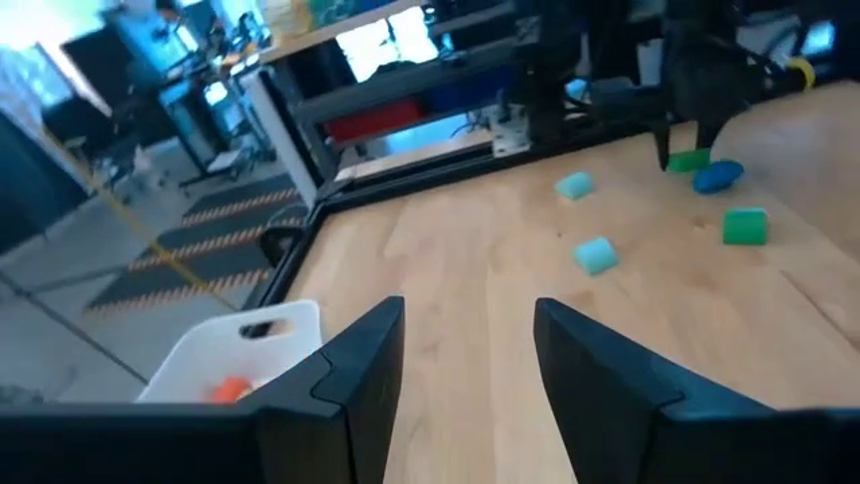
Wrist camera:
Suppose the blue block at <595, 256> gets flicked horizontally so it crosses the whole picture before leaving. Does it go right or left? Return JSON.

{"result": "left"}

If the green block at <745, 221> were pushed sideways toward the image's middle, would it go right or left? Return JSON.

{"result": "left"}

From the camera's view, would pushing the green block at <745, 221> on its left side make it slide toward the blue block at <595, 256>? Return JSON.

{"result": "no"}

